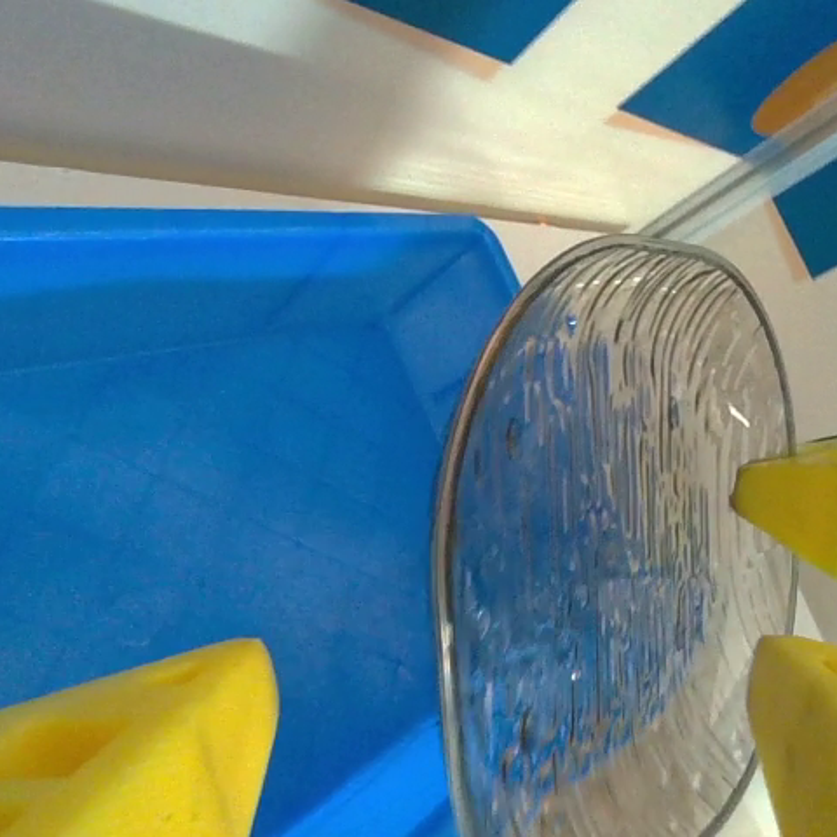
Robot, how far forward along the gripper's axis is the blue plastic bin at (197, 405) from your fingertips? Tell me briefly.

Estimated 22 centimeters.

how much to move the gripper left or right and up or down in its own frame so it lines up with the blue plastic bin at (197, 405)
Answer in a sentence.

Move 14 centimeters to the left and 6 centimeters down.

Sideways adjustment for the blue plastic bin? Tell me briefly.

Maybe 14 centimeters to the left.

